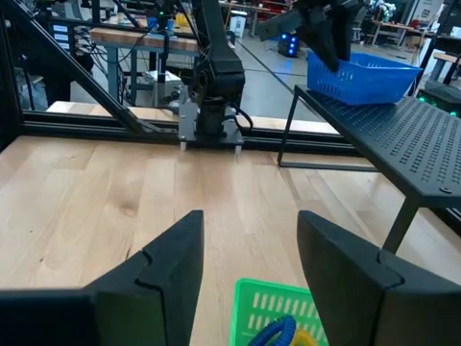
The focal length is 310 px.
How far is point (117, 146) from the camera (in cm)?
57.5
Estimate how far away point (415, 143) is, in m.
0.348
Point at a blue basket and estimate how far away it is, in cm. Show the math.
Location: (373, 80)
Opposite edges: (307, 78), (412, 80)
Size in pixels = √((412 - 307)² + (80 - 78)²) = 105 px
Actual size ≈ 15.6 cm
Distance from the camera = focal length × actual size / size in pixels = 310 × 15.6 / 105 = 46.1 cm
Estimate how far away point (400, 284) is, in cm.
6.0
